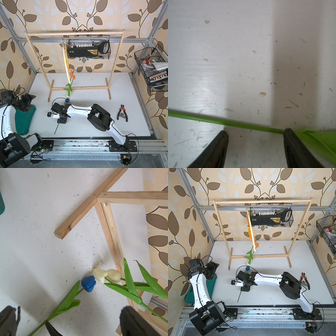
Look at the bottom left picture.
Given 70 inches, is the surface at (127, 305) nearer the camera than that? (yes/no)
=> yes
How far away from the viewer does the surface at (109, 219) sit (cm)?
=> 33.9 centimetres
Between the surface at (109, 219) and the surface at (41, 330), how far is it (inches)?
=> 12.2 inches
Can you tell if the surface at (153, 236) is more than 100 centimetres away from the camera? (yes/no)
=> no
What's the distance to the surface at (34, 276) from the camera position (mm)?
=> 269 millimetres
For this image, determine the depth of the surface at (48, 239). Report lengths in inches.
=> 10.6 inches
